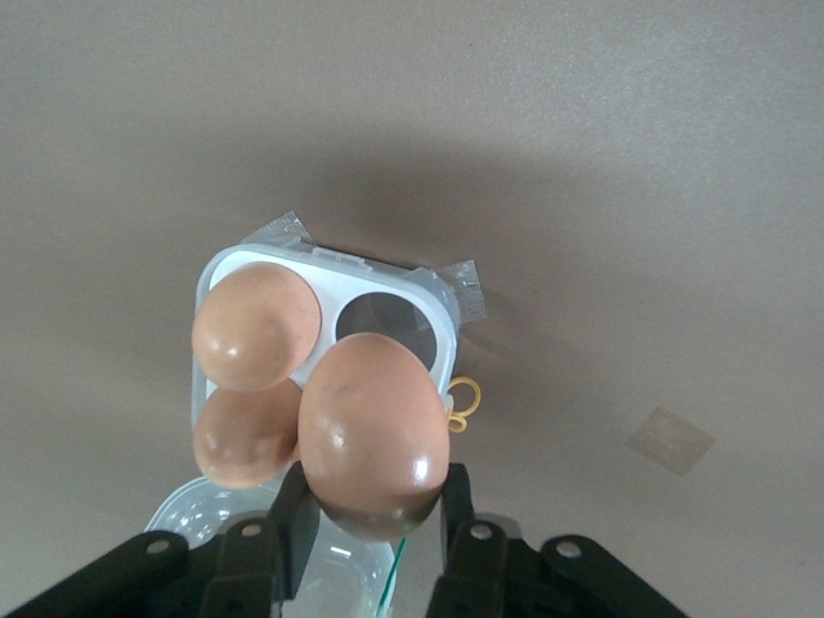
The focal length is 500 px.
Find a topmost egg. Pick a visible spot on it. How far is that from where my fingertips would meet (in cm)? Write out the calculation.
Where the fingertips would meet: pixel (382, 492), depth ≈ 16.4 cm
Topmost egg: pixel (255, 328), depth ≈ 16.9 cm
Ahead = object depth − fingertip depth = 16.9 − 16.4 = 0.5 cm
Right of the fingertips ≈ -4.3 cm
Down from the fingertips ≈ -5.4 cm
Total distance = √(ahead² + right² + down²) = √(0.5² + (-4.3)² + (-5.4)²) = 6.9 cm
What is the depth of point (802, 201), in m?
0.174
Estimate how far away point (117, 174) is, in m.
0.222
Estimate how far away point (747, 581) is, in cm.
22.6
